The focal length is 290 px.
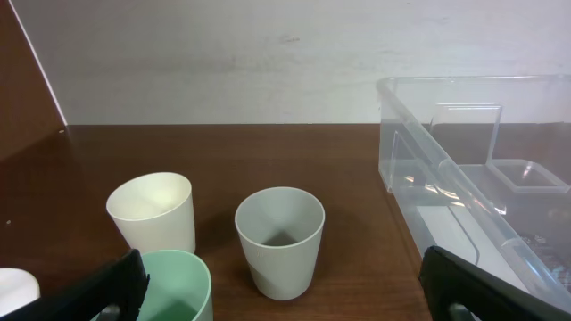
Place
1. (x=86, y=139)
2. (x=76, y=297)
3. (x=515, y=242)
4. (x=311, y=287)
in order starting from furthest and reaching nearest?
(x=86, y=139), (x=311, y=287), (x=515, y=242), (x=76, y=297)

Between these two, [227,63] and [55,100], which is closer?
[227,63]

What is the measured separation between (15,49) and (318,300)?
0.707 m

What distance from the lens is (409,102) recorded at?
0.420m

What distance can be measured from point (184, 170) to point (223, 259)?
210 millimetres

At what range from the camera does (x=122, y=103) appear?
2.071ft

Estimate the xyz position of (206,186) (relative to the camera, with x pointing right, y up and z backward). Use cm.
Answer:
(-12.1, -3.8, -43.6)

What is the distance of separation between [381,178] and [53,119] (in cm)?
69.2

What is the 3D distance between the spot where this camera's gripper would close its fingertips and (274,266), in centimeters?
14.6

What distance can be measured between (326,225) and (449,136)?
0.798ft

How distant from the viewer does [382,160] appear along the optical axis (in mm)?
431

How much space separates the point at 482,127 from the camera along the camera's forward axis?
42.9 centimetres

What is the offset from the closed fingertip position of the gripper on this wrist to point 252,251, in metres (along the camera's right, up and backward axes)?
(-0.027, -0.039, -0.136)

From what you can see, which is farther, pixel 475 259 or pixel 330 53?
pixel 330 53

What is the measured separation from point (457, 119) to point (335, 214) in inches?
9.22

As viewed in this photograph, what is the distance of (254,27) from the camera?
0.542 metres

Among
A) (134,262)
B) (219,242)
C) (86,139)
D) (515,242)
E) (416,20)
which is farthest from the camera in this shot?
(86,139)

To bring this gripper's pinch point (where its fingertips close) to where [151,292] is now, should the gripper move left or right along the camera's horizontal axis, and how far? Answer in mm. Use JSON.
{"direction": "left", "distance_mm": 106}

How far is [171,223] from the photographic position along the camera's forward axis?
264 mm

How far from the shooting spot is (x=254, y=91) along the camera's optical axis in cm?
60.2

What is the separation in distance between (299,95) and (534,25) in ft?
1.439

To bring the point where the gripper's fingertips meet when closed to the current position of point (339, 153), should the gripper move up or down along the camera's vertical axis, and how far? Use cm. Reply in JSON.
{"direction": "up", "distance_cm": 4.7}

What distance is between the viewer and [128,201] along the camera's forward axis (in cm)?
29.4

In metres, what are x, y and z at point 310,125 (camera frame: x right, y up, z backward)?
(0.050, 0.077, -0.623)

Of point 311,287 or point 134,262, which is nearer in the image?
point 134,262

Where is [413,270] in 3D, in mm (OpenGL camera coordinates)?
(130, -112, -296)

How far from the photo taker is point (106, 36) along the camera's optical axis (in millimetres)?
564
